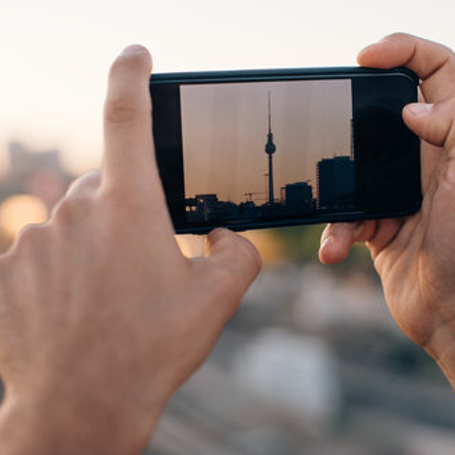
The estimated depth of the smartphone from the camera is 45.6cm.
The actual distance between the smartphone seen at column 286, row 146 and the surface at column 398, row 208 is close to 7.4cm.
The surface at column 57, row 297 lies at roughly 34.0cm from the camera.
